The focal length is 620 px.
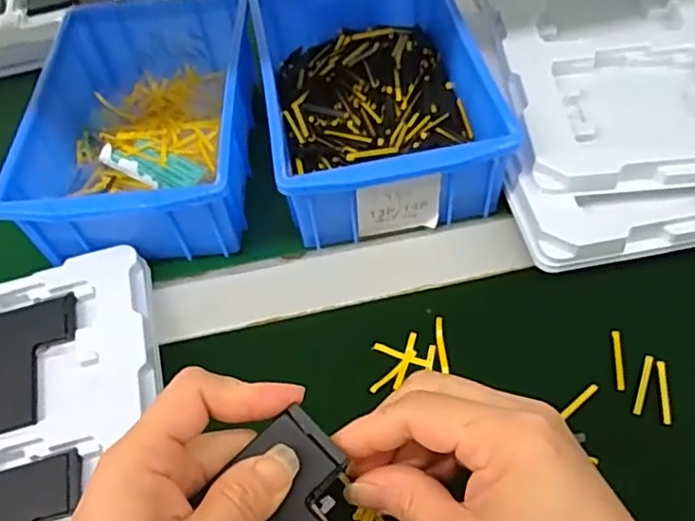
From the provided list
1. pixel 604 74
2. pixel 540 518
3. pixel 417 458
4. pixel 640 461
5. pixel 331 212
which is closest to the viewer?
pixel 540 518

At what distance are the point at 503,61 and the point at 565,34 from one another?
0.06 meters

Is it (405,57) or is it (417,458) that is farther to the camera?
(405,57)

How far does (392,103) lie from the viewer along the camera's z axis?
0.45 m

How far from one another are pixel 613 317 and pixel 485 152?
11.3 cm

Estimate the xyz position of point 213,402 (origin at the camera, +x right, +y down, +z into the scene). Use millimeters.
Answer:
(-49, 53, 223)

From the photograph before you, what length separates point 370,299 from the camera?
35.6 centimetres

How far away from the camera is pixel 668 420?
29.5 cm

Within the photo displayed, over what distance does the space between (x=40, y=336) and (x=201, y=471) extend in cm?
17.1

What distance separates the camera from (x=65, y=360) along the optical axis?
0.34 meters

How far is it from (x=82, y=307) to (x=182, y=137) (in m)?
0.14

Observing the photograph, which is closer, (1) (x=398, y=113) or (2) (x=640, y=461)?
(2) (x=640, y=461)

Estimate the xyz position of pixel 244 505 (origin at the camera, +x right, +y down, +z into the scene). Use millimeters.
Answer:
(-36, 87, 210)

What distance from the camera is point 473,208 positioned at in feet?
1.26

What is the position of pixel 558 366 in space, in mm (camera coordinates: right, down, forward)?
(109, 56, 318)

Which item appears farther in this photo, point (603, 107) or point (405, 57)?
point (405, 57)

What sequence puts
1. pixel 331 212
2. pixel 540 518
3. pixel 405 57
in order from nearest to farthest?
pixel 540 518 < pixel 331 212 < pixel 405 57

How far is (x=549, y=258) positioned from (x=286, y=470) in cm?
19.3

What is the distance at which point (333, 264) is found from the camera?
0.38 m

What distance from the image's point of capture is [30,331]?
1.150 ft

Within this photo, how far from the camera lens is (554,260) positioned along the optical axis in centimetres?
33.9

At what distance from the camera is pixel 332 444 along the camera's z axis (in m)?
0.23

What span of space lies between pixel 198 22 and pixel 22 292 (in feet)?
0.78
